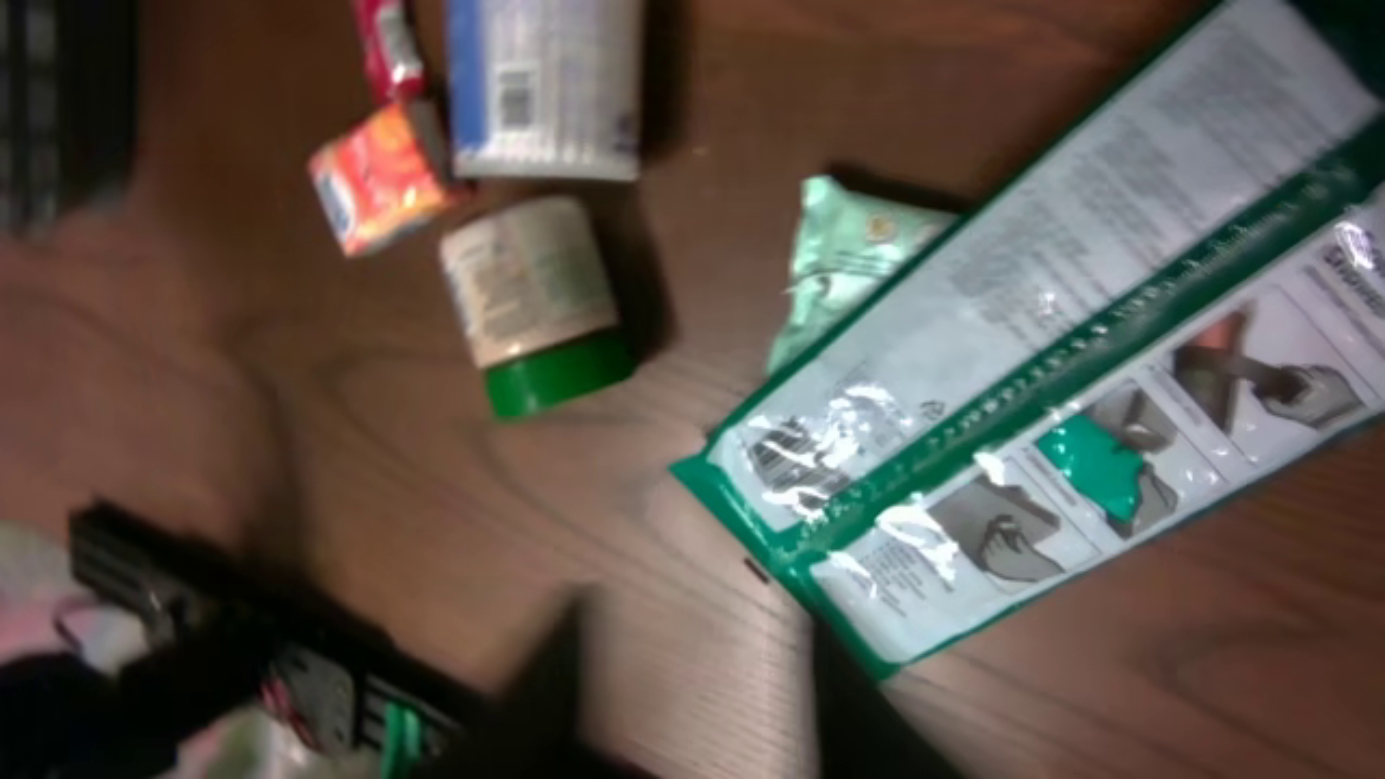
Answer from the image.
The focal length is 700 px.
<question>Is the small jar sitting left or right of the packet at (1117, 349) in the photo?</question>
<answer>left</answer>
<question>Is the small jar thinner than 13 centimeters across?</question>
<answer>yes</answer>
